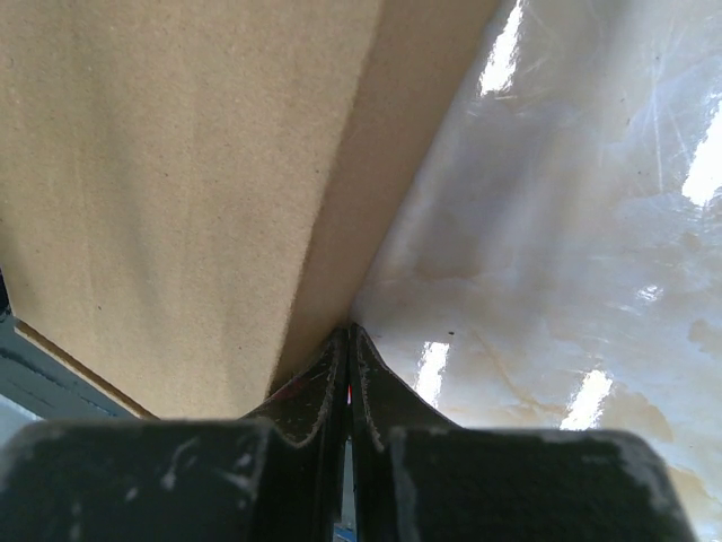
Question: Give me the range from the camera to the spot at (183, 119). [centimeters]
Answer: approximately 7.8 centimeters

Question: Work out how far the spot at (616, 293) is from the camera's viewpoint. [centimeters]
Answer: approximately 10.7 centimeters

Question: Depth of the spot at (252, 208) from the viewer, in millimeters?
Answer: approximately 81 millimeters

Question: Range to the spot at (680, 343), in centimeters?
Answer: approximately 10.6 centimeters

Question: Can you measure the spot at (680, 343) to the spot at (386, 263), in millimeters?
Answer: approximately 77 millimeters

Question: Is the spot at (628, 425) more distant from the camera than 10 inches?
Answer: nope

